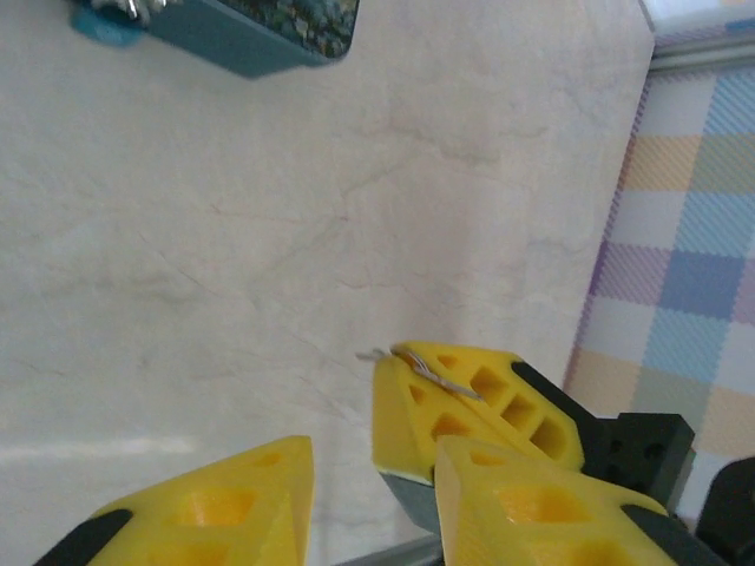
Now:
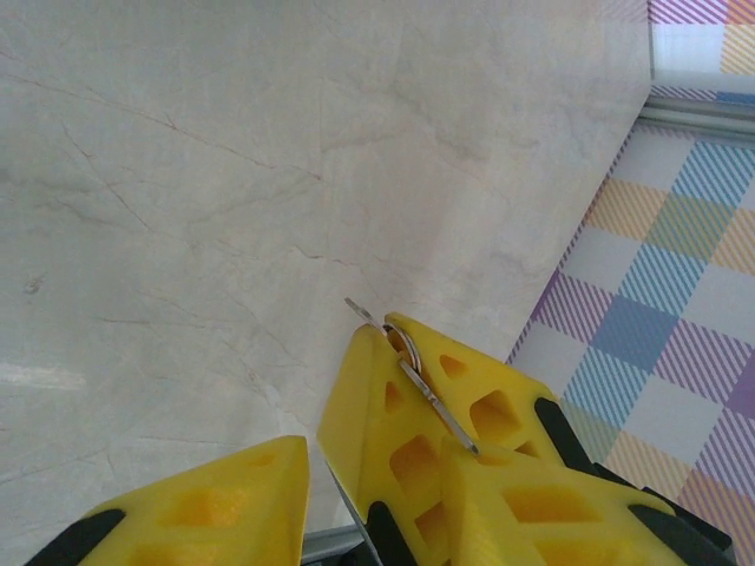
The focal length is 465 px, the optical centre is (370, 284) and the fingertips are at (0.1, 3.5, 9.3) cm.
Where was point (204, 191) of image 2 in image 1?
[254, 256]
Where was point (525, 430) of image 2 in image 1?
[512, 387]
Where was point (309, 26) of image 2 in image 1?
[307, 100]
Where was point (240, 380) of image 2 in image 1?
[319, 407]
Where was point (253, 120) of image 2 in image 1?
[279, 188]
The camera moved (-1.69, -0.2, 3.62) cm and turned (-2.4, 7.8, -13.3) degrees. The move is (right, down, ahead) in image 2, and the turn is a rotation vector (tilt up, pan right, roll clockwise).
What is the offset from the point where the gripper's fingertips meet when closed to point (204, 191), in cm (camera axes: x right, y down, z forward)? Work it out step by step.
Same point in image 1: (254, 256)
Lens distortion: small
Corrected for the turn = (254, 256) rotated by (2.4, -7.8, 13.3) degrees = (196, 200)
Disparity in y = 200 - 191 = 9 px, too small to triangulate
Depth ≈ 23.8 cm
Right of the camera = (x - centre x) * depth / focal length = (204 - 370) * 23.8 / 465 = -8.5 cm
Down from the camera = (y - centre y) * depth / focal length = (191 - 284) * 23.8 / 465 = -4.8 cm
From the fingertips = (right, down, depth) - fingertips = (-8.5, -4.8, 23.8) - (0.1, 3.5, 9.3) = (-8.6, -8.3, 14.5) cm
Is that point where the fingertips would close? no
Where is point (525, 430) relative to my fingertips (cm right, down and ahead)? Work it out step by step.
Same point in image 1: (512, 387)
Lens distortion: small
Corrected for the turn = (512, 387) rotated by (2.4, -7.8, 13.3) degrees = (421, 386)
Disparity in x = 421 - 525 = -104 px
Pixels from centre = 421 - 370 = 51 px
Depth = (focal length * move right - pixels from centre * move ahead) / disparity = (465 * (-1.69) - 51 * 3.62) / (-104) = (-785.85 - 184.62) / (-104) = -970.47 / (-104) = 9.3 cm
Right of the camera = (x - centre x) * depth / focal length = (525 - 370) * 9.3 / 465 = 3.1 cm
Down from the camera = (y - centre y) * depth / focal length = (430 - 284) * 9.3 / 465 = 2.9 cm
From the fingertips = (right, down, depth) - fingertips = (3.1, 2.9, 9.3) - (0.1, 3.5, 9.3) = (3.0, -0.6, 0.0) cm
Is that point where the fingertips would close? maybe
